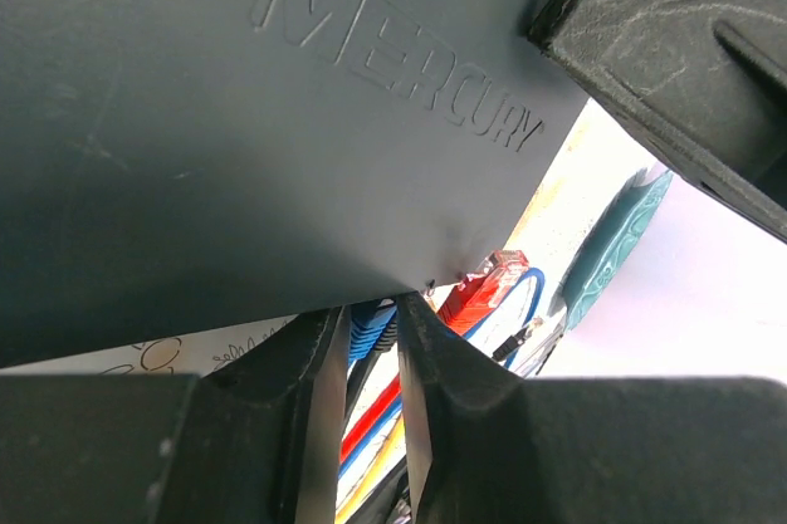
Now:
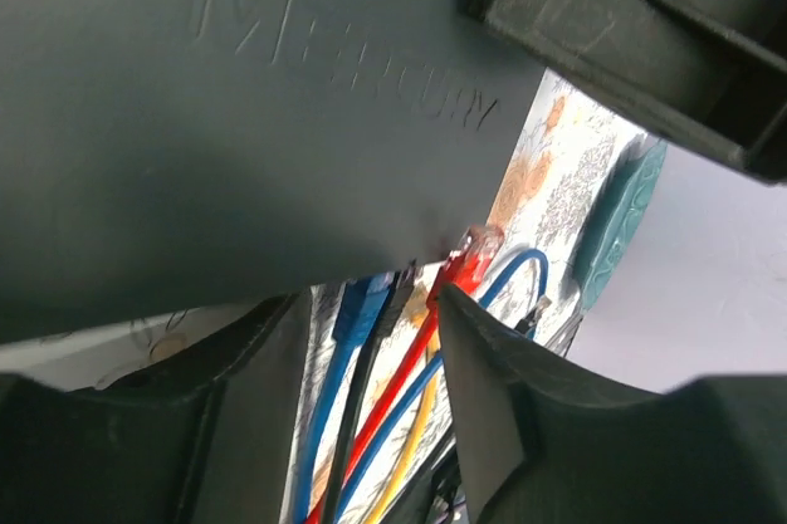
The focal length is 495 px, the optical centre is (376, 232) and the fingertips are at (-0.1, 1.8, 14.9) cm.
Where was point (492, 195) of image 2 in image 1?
[516, 218]
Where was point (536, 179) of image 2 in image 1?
[547, 198]
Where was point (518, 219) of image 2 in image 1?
[524, 237]
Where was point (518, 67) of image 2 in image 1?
[565, 92]
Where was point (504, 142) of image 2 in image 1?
[538, 166]
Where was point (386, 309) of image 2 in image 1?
[390, 325]
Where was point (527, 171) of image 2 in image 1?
[542, 191]
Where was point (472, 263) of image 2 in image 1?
[490, 287]
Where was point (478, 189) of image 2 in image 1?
[507, 212]
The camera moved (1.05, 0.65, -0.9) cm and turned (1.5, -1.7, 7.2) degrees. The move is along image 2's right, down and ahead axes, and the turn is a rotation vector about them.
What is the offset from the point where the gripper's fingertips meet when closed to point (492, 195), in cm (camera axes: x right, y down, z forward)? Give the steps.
Match in image 1: (516, 218)
Lens distortion: small
With the camera's turn undone = (516, 218) rotated by (-1.5, 1.7, -7.2) degrees = (530, 212)
Shift in x = 530 − 492 = 38 px
Pixels from centre = 530 − 376 = 154 px
Depth = (focal length × move right − pixels from centre × move ahead) / shift = (495 × 1.05 − 154 × (-0.9)) / 38 = (519.75 − (-138.6)) / 38 = 658.35 / 38 = 17.3 cm
Right of the camera = (x − centre x) × depth / focal length = (492 − 376) × 17.3 / 495 = 4.1 cm
Down from the camera = (y − centre y) × depth / focal length = (195 − 232) × 17.3 / 495 = -1.3 cm
Offset = (right, down, depth) − fingertips = (4.1, -1.3, 17.3) − (-0.1, 1.8, 14.9) = (4.2, -3.1, 2.4) cm
If I closed now, would that point be between the fingertips? no
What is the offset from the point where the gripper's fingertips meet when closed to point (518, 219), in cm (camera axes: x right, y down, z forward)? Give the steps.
Match in image 1: (524, 237)
Lens distortion: small
With the camera's turn undone = (524, 237) rotated by (-1.5, 1.7, -7.2) degrees = (540, 230)
Shift in x = 540 − 518 = 22 px
Pixels from centre = 540 − 376 = 164 px
Depth = (focal length × move right − pixels from centre × move ahead) / shift = (495 × 1.05 − 164 × (-0.9)) / 22 = (519.75 − (-147.6)) / 22 = 667.35 / 22 = 30.3 cm
Right of the camera = (x − centre x) × depth / focal length = (518 − 376) × 30.3 / 495 = 8.7 cm
Down from the camera = (y − centre y) × depth / focal length = (219 − 232) × 30.3 / 495 = -0.8 cm
Offset = (right, down, depth) − fingertips = (8.7, -0.8, 30.3) − (-0.1, 1.8, 14.9) = (8.8, -2.6, 15.4) cm
If I closed now, would that point be between the fingertips? no
